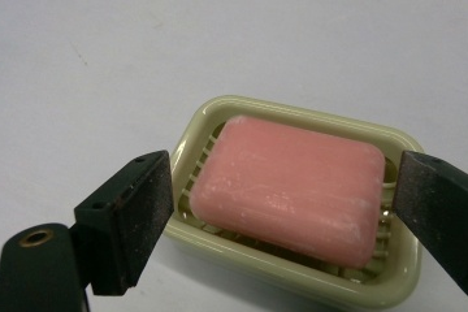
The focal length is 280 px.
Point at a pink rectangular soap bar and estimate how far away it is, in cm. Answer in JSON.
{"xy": [287, 189], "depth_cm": 11.7}
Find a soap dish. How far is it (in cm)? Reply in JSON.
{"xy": [376, 286], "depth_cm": 10.7}
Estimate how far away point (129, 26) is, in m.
0.26
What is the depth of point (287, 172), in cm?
12.0
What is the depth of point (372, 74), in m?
0.20
